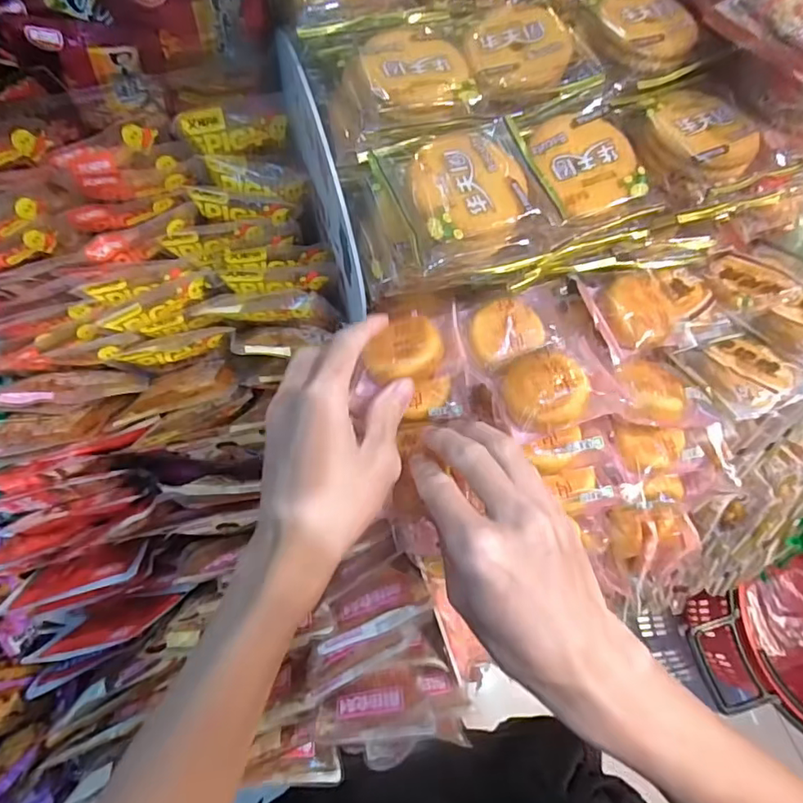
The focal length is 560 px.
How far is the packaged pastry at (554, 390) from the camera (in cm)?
35.1
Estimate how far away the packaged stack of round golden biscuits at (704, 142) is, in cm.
34.3
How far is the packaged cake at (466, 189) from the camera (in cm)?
31.3
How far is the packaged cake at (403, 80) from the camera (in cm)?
33.3
